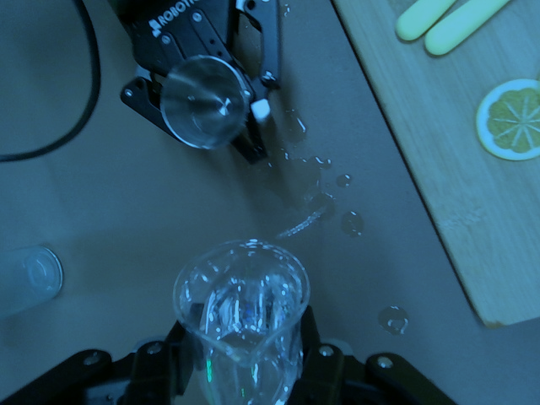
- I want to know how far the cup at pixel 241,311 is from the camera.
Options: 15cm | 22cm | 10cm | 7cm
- 15cm
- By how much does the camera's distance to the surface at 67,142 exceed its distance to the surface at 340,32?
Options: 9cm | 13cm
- 9cm
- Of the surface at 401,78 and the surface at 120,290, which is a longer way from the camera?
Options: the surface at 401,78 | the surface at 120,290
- the surface at 120,290
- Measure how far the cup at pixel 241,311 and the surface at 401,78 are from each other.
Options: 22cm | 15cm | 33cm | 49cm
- 22cm
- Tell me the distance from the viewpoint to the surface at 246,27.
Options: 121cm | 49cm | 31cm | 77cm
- 31cm
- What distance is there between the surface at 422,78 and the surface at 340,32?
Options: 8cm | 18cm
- 8cm
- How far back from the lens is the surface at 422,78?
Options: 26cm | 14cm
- 26cm
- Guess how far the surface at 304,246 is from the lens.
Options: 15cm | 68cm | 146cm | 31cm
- 31cm
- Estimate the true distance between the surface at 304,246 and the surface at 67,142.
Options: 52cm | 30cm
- 30cm
